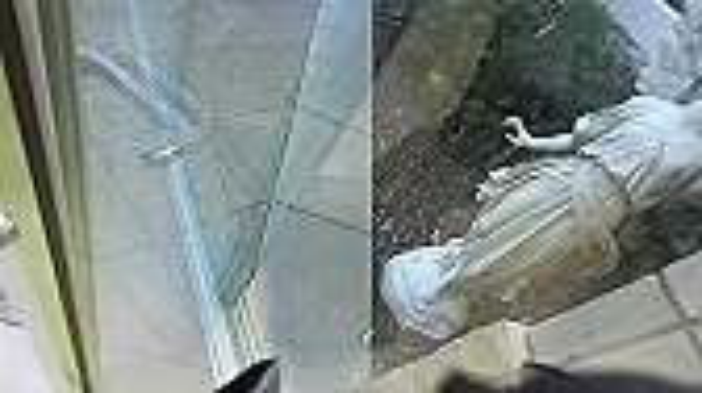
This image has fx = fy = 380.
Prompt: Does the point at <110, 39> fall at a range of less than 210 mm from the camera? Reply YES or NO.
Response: NO

